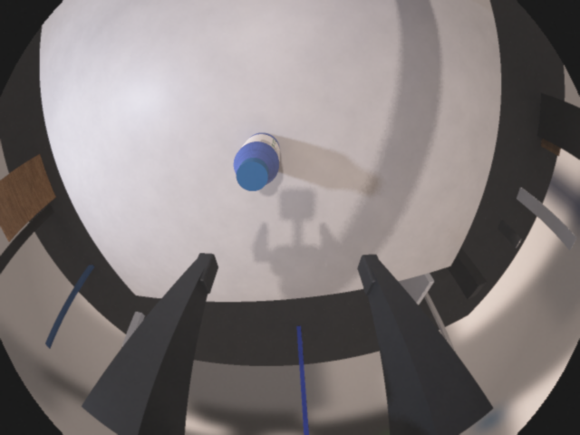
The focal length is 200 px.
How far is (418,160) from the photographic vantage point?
273 millimetres

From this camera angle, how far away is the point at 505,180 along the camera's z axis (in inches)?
42.46

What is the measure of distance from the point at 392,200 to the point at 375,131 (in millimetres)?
131

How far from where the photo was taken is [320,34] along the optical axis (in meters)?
0.17

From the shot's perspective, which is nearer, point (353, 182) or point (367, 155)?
point (367, 155)

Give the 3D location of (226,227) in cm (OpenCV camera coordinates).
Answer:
(-11.3, 1.7, 33.4)

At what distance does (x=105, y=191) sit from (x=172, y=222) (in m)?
0.18

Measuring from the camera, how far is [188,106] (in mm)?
216

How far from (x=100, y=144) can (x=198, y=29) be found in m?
0.27

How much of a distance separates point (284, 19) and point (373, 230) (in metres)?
0.38

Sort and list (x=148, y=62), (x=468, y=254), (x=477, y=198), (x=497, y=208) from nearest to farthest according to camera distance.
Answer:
(x=148, y=62), (x=477, y=198), (x=497, y=208), (x=468, y=254)

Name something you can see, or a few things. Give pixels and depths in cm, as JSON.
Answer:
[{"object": "bottle", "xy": [256, 159], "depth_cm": 17.6}]

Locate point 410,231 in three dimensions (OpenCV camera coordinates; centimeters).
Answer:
(25.7, 3.0, 35.9)

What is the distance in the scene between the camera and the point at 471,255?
5.409ft

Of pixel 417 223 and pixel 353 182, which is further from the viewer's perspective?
pixel 417 223

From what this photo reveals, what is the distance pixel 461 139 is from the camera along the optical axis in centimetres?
24.3

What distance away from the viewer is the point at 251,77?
0.668 ft

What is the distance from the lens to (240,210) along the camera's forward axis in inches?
12.45
